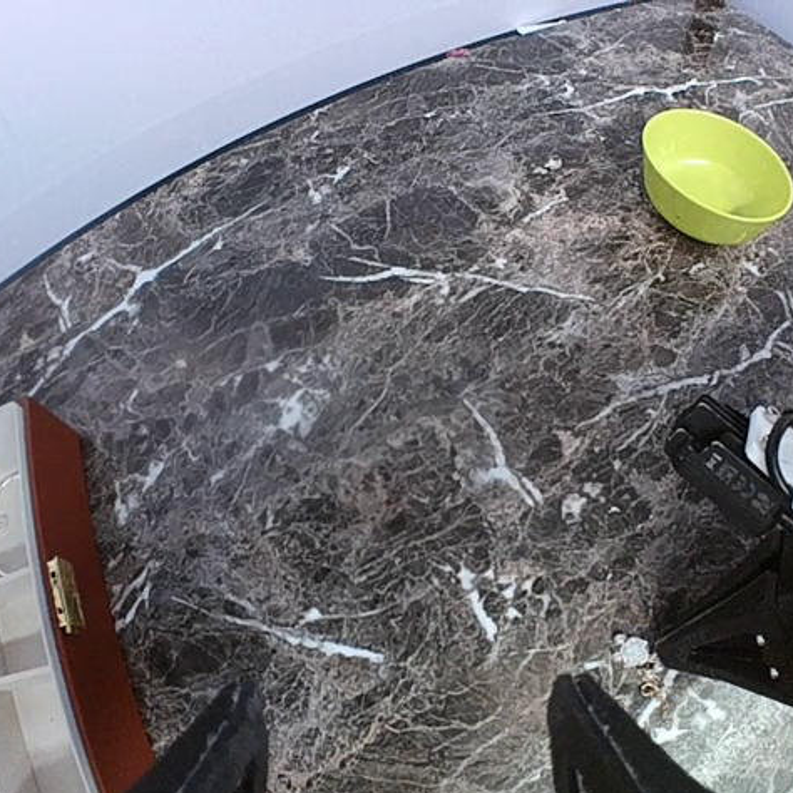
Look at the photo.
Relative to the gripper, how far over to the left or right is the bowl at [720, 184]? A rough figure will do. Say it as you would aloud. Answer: right twenty-four centimetres
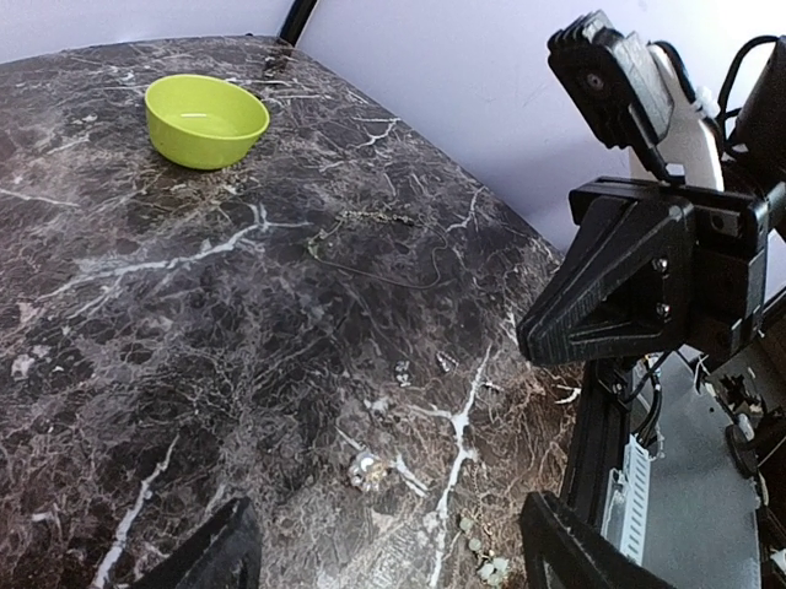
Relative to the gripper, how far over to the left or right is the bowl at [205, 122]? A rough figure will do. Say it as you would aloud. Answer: left seventeen centimetres
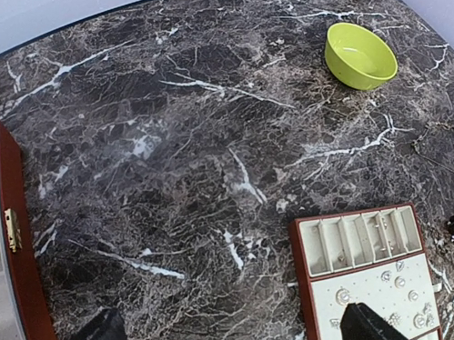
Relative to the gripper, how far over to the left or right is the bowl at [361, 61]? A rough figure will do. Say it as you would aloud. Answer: right twenty centimetres
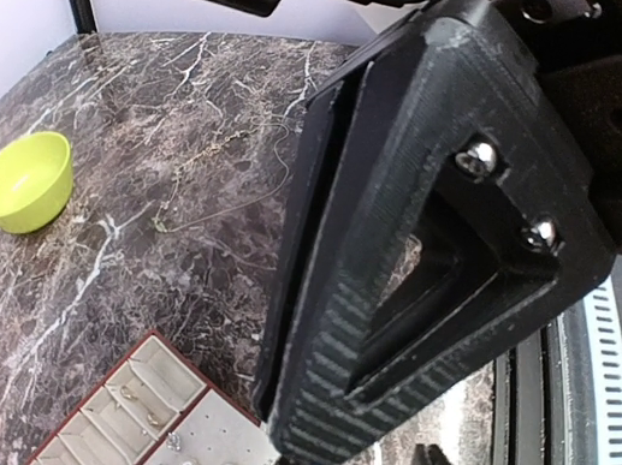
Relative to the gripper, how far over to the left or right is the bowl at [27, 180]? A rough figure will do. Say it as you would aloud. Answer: left thirty-four centimetres
